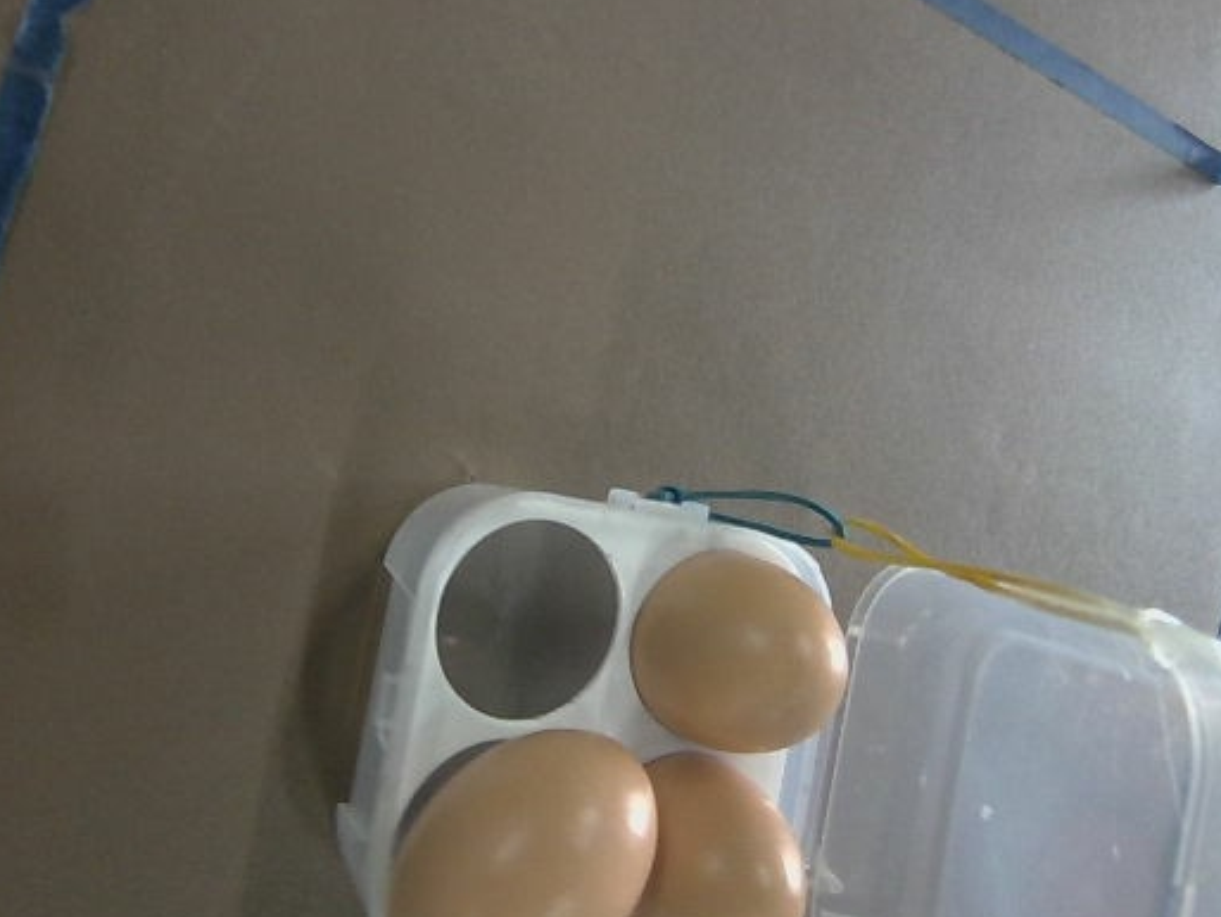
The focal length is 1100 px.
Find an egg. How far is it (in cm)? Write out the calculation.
Position in the image: (561, 884)
Edge pixels: (400, 849), (654, 849)
Size in pixels = 654 - 400 = 254 px
Actual size ≈ 4.8 cm
Depth = focal length * actual size / size in pixels = 1100 * 4.8 / 254 = 20.8 cm
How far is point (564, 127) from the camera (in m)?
0.265
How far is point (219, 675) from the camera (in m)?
0.235
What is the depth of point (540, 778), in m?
0.205
